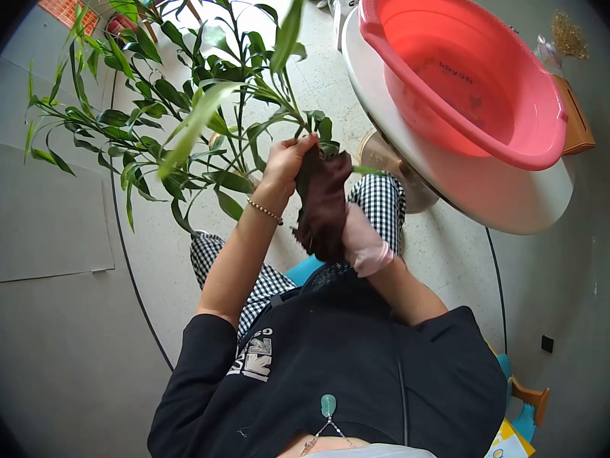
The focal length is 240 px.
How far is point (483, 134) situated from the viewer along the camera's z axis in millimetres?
161

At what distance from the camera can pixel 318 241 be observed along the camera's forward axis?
32.1 centimetres

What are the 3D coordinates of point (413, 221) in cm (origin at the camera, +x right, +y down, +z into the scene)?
(51.7, -3.6, 103.7)

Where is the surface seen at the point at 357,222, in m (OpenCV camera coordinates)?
(0.071, -0.008, 0.313)

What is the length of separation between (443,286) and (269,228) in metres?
1.04

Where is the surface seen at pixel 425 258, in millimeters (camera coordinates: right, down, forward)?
(586, 142, 1025)

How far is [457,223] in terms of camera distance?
1.01 metres

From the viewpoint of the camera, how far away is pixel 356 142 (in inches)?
42.69

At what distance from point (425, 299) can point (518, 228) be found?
24.5 centimetres

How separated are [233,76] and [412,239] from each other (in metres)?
0.98

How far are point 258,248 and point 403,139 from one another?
0.27m

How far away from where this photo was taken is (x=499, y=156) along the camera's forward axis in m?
0.16

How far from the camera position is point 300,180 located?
35.0cm

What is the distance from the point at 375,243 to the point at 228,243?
204 mm

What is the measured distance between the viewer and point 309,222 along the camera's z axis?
32.3cm

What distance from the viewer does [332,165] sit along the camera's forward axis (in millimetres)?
363

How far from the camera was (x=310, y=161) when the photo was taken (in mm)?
347
